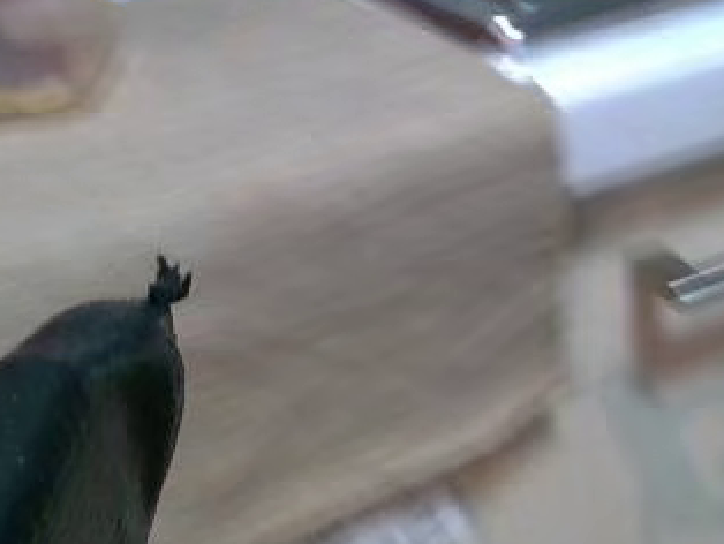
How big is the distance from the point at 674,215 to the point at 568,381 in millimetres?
79

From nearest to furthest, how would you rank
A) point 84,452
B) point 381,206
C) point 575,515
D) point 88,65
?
1. point 84,452
2. point 381,206
3. point 88,65
4. point 575,515

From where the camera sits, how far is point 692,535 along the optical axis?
46.9cm

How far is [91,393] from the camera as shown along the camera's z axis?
0.07m

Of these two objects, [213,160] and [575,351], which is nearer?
[213,160]

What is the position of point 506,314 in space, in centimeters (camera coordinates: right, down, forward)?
(5.1, 1.5, 33.0)

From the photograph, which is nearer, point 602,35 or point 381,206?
point 381,206

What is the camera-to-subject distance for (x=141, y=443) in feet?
0.29

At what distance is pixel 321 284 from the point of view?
11.69 inches

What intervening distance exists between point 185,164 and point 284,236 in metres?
0.04

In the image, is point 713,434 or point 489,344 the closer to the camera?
point 489,344

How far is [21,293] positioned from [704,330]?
282mm

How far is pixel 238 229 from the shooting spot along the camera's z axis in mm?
280

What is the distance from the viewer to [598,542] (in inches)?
17.41

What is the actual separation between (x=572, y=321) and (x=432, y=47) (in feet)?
0.40

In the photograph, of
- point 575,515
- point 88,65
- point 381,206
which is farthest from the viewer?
point 575,515

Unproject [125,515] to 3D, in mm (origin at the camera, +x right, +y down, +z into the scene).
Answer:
(-21, 22, 86)

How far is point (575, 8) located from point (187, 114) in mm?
153

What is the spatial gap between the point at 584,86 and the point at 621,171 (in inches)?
1.35

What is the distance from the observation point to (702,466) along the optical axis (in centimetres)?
44.5

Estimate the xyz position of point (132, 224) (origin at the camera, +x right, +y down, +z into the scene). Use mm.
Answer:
(-65, -14, 268)

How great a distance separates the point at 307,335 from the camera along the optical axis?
304 mm

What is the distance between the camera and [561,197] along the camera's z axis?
0.31 meters
